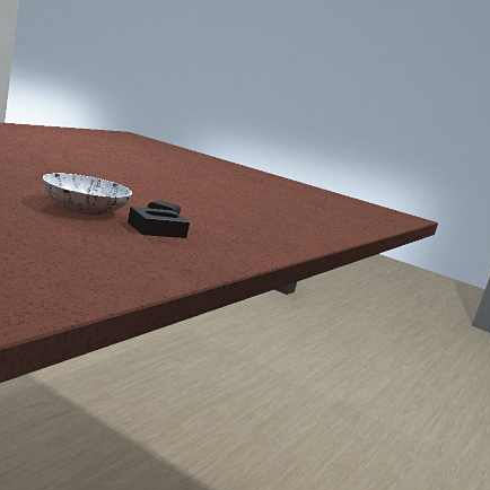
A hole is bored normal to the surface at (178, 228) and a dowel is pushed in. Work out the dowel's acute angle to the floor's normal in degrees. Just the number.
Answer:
90
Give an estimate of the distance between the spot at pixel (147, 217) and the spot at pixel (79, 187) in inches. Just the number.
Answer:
6
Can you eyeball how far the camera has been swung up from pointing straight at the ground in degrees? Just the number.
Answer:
76
